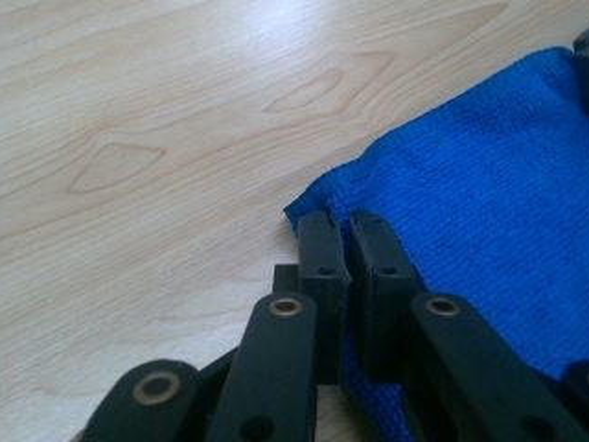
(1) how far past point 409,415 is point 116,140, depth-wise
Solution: 6.1 cm
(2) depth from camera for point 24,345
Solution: 10.1 cm
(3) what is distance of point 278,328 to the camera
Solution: 6.5 cm
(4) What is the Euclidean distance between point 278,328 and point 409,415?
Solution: 2.9 cm
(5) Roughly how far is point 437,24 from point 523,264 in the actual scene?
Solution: 12.1 cm
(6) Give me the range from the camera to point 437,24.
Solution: 17.4 cm
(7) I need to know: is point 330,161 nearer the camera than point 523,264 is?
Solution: no
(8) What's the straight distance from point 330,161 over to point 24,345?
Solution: 10.2 cm
